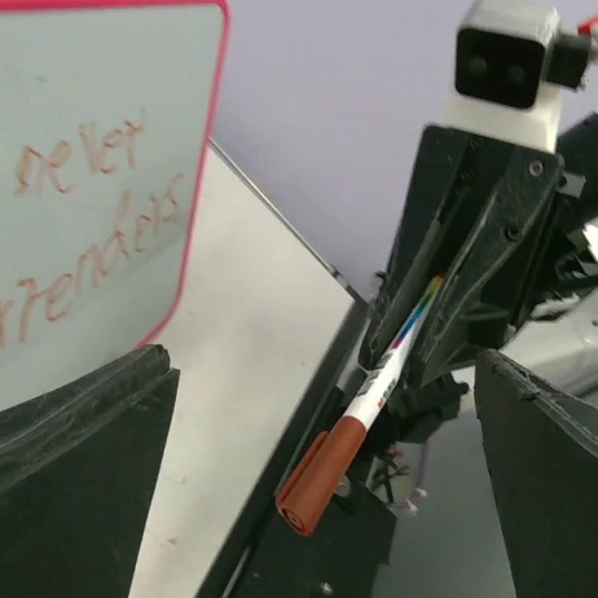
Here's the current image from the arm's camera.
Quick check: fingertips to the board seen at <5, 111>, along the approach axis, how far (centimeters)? 12.7 centimeters
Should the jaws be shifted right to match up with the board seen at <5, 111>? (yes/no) No
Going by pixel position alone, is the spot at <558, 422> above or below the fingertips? Below
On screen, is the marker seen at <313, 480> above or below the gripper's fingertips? Below
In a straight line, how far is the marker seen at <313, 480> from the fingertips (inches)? 1.8 inches
